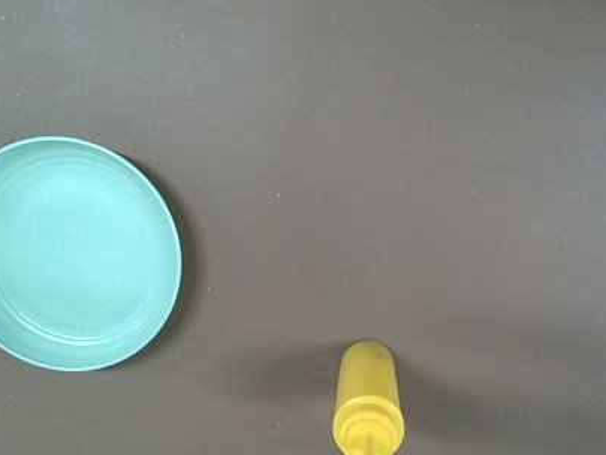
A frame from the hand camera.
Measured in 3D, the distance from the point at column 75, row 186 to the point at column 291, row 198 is 7.2 in.
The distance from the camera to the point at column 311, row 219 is 19.7 in.
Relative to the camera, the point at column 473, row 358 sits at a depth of 19.6 in.
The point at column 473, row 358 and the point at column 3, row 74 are 18.5 in apart.
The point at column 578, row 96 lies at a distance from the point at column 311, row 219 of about 9.6 in.
